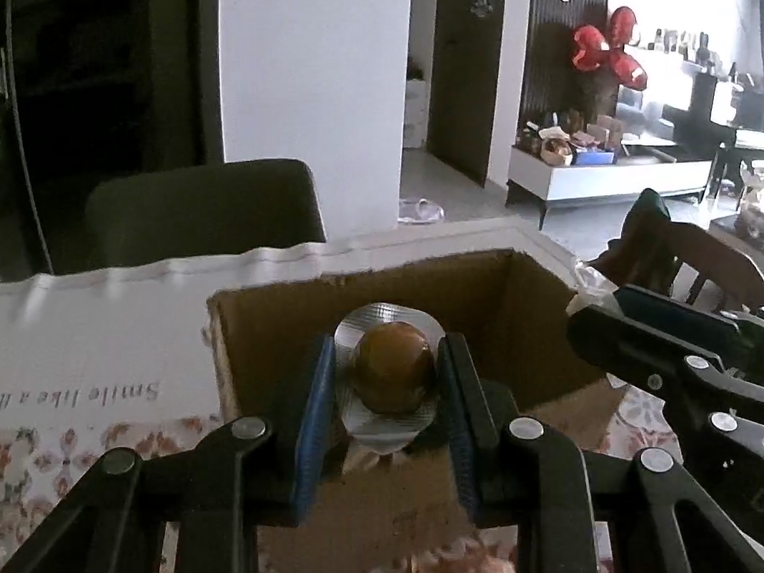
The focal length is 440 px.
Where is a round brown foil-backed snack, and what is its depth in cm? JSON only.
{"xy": [391, 366], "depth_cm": 12.0}
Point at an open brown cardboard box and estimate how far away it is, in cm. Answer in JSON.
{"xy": [296, 319], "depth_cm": 28.7}
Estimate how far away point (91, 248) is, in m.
0.542
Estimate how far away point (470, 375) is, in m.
0.103
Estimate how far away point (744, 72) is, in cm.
303.2
